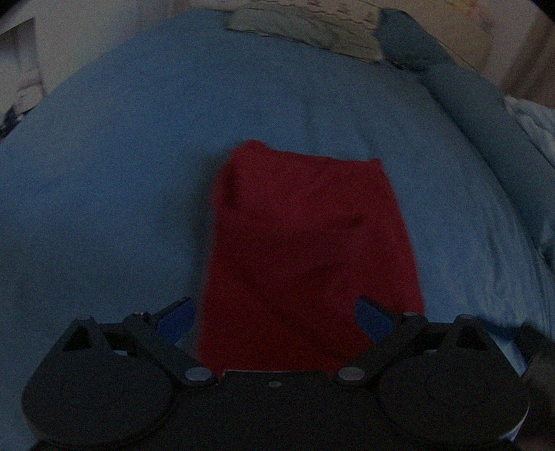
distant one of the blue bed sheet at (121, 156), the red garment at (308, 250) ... the blue bed sheet
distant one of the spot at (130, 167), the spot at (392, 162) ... the spot at (392, 162)
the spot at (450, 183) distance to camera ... 0.426 m
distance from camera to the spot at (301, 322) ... 0.207 m
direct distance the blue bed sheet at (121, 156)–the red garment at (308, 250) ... 0.269 m
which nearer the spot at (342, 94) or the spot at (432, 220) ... the spot at (432, 220)
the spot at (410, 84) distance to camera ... 0.780 m
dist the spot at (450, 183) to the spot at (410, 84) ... 0.650 m
